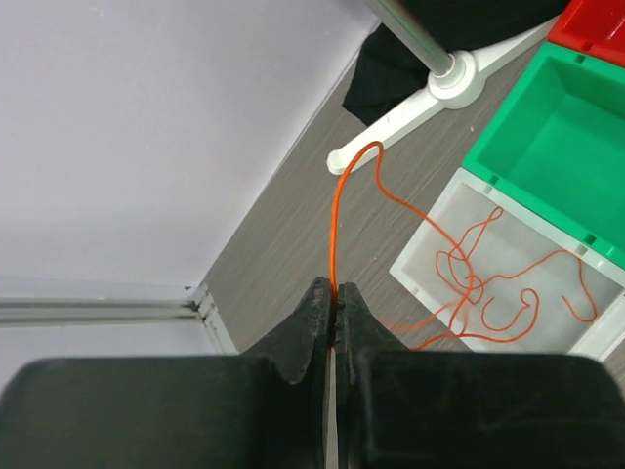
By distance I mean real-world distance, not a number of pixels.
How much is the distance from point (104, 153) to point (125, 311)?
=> 290 millimeters
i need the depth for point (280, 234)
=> 635 millimeters
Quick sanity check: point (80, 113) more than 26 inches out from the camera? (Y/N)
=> N
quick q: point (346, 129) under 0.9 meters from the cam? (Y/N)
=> Y
